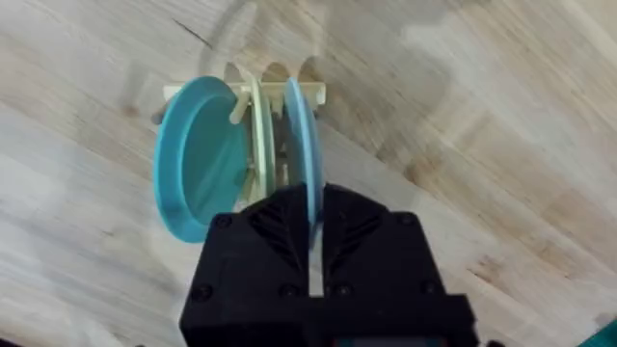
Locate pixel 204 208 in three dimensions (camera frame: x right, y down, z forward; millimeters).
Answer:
(-72, 27, 235)

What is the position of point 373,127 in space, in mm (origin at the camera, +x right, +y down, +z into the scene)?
(53, -36, 310)

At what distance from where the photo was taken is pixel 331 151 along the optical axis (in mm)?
317

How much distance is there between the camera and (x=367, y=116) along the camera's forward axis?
305mm

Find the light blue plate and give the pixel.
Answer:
(300, 145)

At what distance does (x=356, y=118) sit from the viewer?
1.002 ft

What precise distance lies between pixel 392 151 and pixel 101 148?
10.09 inches

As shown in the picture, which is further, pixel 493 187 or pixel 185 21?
pixel 493 187

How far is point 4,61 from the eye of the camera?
272 millimetres

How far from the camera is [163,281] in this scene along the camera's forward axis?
371 millimetres

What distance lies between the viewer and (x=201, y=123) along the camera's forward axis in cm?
22.7

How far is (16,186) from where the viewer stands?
1.039ft

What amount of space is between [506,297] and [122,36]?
0.464 m

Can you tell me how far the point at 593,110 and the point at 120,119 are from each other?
0.412m

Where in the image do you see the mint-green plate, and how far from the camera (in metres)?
(198, 168), 0.230 metres

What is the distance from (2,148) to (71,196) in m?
0.065

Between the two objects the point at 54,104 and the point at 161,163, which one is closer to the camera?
the point at 161,163

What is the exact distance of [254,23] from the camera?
0.270 m

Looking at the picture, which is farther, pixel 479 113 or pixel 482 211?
pixel 482 211
